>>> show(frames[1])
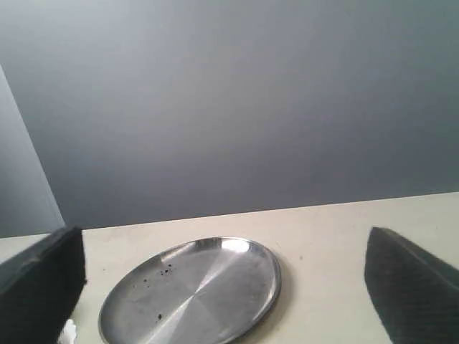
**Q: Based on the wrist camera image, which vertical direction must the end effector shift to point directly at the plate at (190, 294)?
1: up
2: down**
2: down

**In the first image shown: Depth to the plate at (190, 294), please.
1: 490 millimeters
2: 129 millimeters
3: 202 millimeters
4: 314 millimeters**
1: 490 millimeters

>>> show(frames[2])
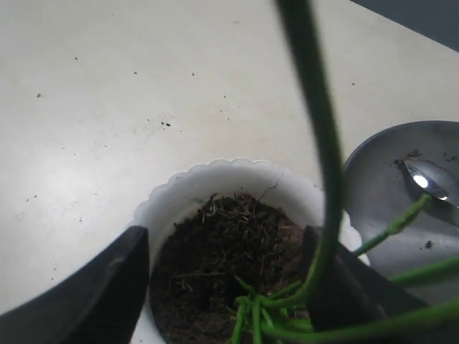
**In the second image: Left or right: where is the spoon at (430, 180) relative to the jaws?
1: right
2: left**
1: right

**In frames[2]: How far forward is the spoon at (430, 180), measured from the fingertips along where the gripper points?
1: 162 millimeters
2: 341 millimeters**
1: 162 millimeters

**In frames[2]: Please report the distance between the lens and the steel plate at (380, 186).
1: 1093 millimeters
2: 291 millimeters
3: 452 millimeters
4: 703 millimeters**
2: 291 millimeters

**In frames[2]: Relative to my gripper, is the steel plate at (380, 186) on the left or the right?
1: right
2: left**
1: right

